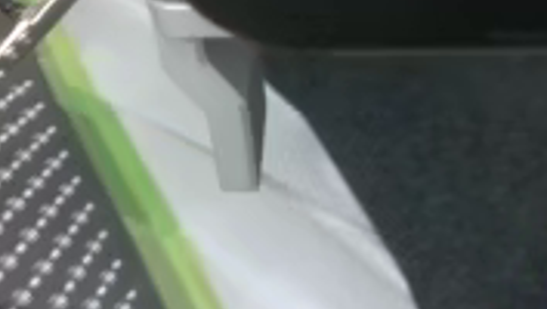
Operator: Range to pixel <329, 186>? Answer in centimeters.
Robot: 87.0 centimeters
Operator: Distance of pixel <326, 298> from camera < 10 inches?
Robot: no
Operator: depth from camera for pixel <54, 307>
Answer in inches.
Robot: 16.9 inches
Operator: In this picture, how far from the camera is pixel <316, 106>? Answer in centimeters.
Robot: 97.4 centimeters
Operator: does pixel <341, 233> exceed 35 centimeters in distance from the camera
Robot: yes
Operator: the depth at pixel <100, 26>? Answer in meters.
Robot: 0.734 meters
